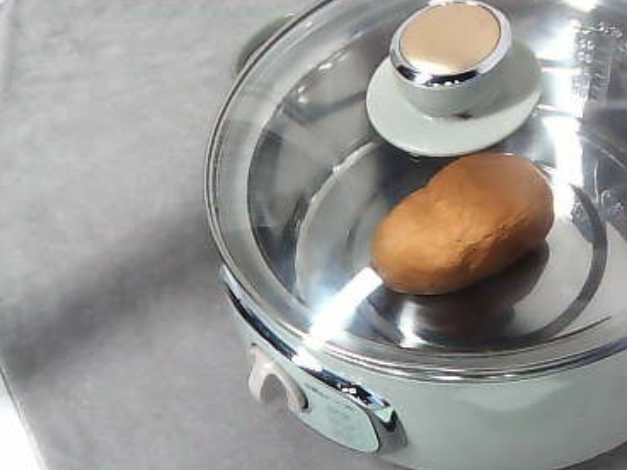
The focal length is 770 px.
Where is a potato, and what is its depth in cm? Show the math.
Position in the image: (484, 210)
Edge pixels: (386, 280), (539, 172)
Size in pixels = √((539 − 386)² + (280 − 172)²) = 187 px
Real size ≈ 8.9 cm
Depth = focal length × real size ÷ size in pixels = 770 × 8.9 ÷ 187 = 36.6 cm
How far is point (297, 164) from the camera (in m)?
0.44
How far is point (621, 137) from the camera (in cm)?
38.3
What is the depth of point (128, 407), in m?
0.49
